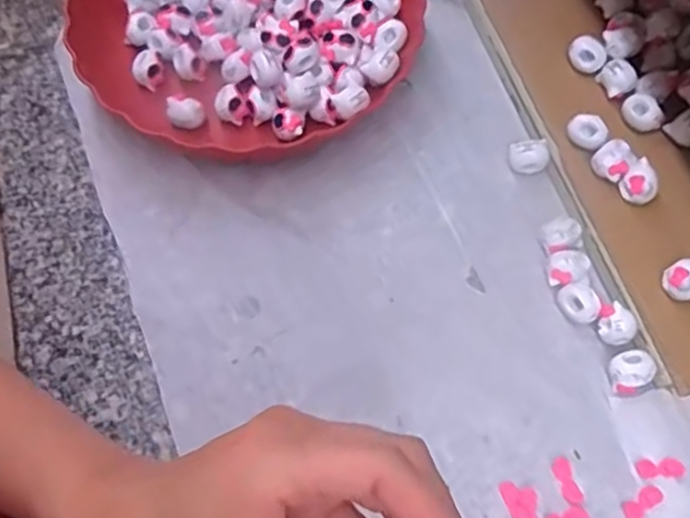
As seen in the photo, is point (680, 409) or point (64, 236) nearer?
point (680, 409)

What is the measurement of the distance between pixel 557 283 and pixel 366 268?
0.391ft

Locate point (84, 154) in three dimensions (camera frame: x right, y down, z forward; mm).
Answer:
(-185, -74, 472)

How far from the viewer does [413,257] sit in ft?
1.47

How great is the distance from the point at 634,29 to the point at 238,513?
16.98 inches

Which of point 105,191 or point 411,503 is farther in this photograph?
point 105,191

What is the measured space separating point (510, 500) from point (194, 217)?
0.26 m

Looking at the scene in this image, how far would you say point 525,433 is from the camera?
0.40 m

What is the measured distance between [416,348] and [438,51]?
23.7 cm

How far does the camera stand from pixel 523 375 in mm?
414

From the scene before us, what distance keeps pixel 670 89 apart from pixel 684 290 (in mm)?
150

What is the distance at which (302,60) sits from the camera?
0.47 meters

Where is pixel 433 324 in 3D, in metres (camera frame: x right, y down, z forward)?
(0.055, 0.041, 0.428)

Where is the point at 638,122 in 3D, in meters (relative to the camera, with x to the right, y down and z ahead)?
(0.196, -0.091, 0.465)

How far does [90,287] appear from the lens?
0.43 meters

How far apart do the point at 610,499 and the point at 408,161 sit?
0.24m

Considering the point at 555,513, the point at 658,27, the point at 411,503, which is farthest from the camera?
the point at 658,27

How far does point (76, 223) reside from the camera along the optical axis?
1.470 feet

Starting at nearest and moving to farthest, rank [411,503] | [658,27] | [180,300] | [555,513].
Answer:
[411,503] → [555,513] → [180,300] → [658,27]

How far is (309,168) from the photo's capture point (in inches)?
18.50

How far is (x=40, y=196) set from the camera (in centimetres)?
45.5

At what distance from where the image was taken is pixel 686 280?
1.345 ft

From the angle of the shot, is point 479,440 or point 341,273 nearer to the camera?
point 479,440
